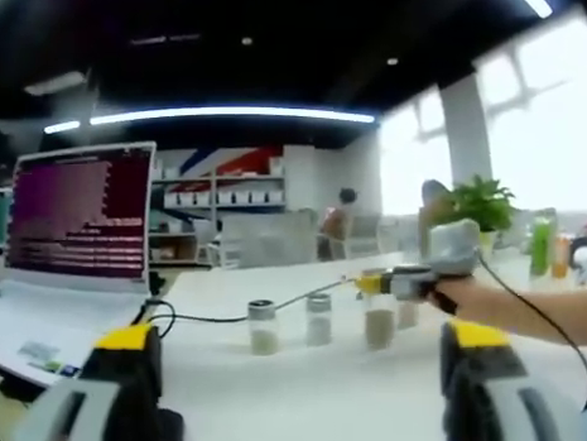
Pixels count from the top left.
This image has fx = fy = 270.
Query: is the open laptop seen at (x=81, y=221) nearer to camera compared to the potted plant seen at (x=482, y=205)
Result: Yep
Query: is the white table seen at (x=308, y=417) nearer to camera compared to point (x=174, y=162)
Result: Yep
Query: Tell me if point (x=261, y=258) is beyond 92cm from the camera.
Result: Yep
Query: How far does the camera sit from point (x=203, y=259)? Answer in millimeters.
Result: In this image, the depth of point (x=203, y=259) is roughly 3289mm.
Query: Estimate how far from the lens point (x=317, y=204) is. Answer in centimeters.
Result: The camera is separated from point (x=317, y=204) by 543.9cm.
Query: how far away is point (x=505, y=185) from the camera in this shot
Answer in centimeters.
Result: In this image, the depth of point (x=505, y=185) is roughly 205.2cm.
